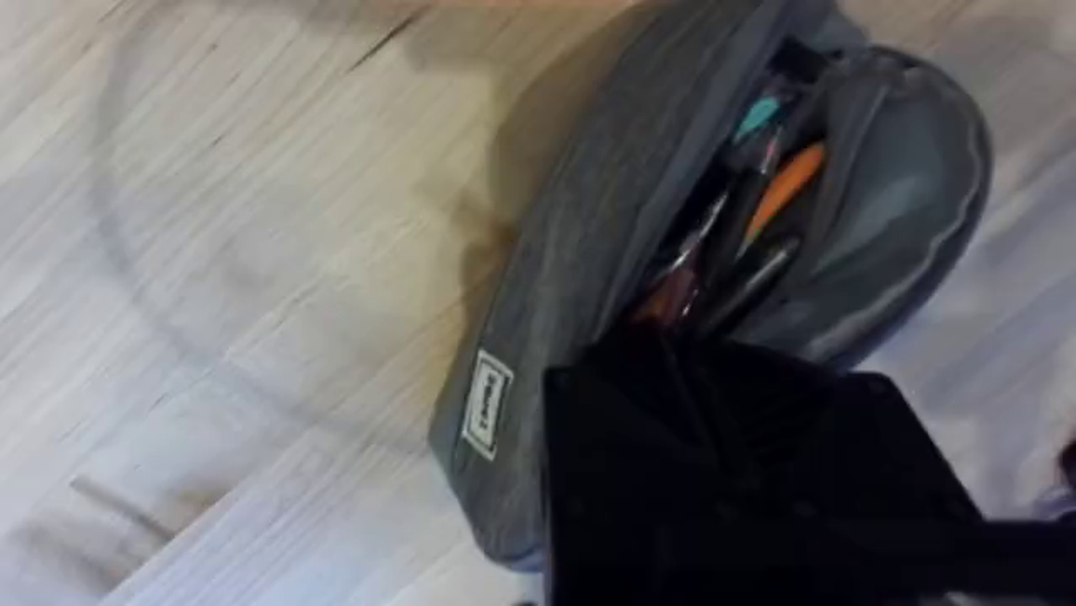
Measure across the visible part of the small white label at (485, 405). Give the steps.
Physical size ≈ 3.7 cm
Edge pixels: (475, 450), (496, 359)
Size in pixels = √((496 - 475)² + (450 - 359)²) = 93 px
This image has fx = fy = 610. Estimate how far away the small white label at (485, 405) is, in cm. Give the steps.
Depth = focal length · physical size / size in pixels = 610 · 3.7 / 93 = 24.3 cm
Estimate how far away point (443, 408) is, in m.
0.26
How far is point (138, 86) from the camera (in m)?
0.21
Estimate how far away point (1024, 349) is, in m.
0.32
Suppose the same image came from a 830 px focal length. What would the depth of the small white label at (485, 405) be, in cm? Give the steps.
Depth = focal length · physical size / size in pixels = 830 · 3.7 / 93 = 33.0 cm
